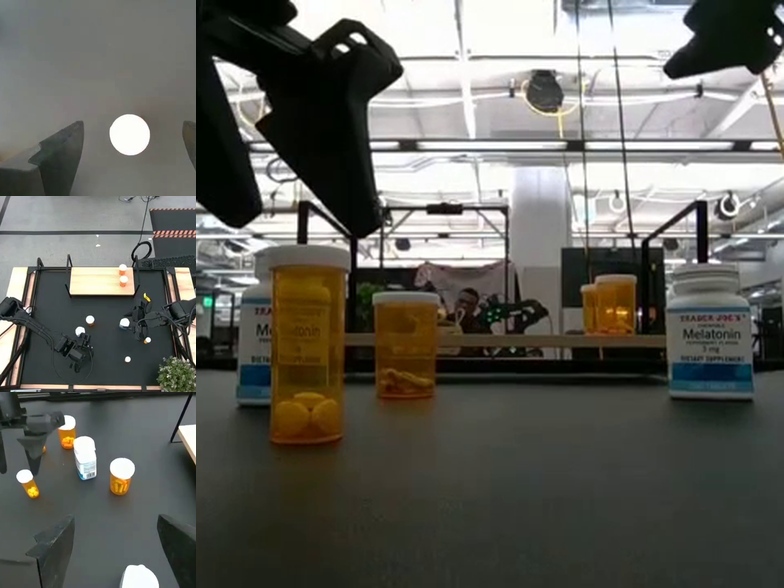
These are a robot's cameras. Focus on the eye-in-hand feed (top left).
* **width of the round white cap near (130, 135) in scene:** 2.7 centimeters.
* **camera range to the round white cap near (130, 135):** 11.8 centimeters.
